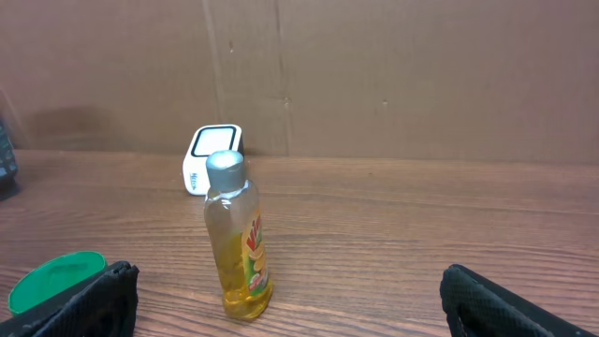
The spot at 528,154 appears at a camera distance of 55.5 cm.
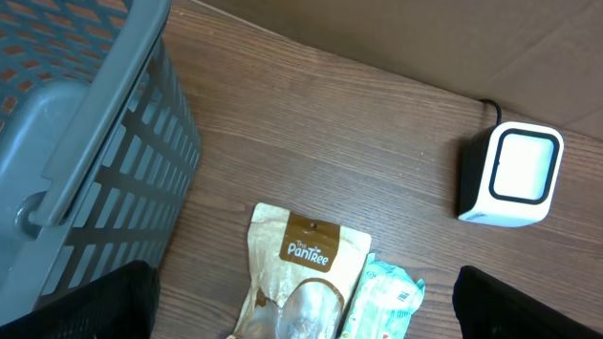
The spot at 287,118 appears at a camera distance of 43.8 cm.
